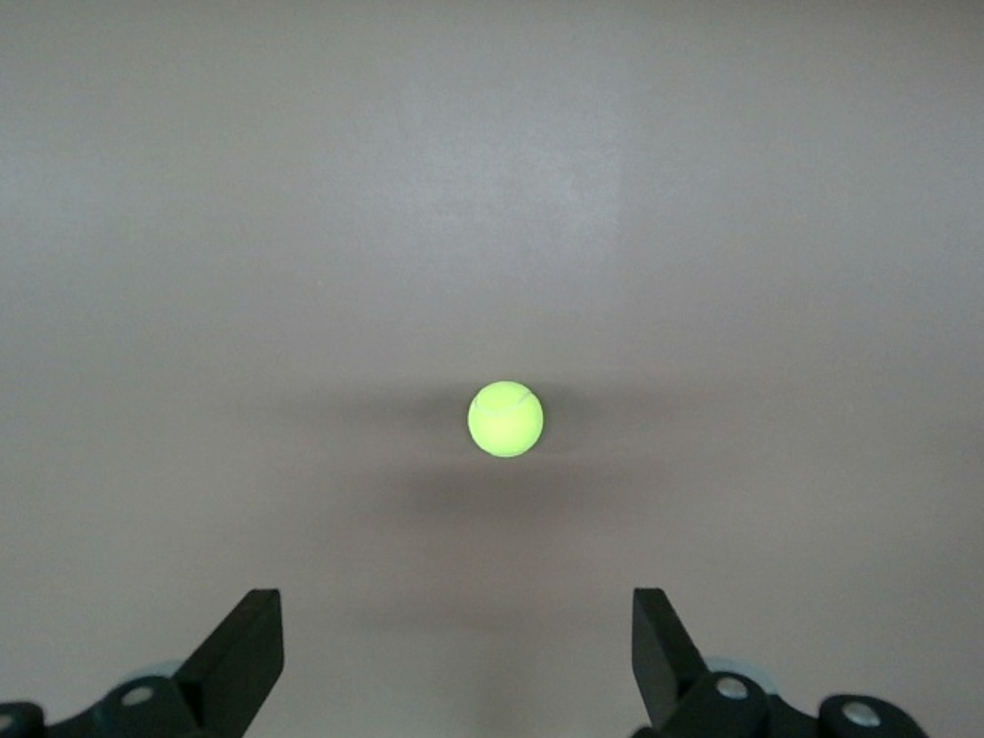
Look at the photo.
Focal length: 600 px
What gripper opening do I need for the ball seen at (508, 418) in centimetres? 6.4cm.
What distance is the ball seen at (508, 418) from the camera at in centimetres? 48.7cm.
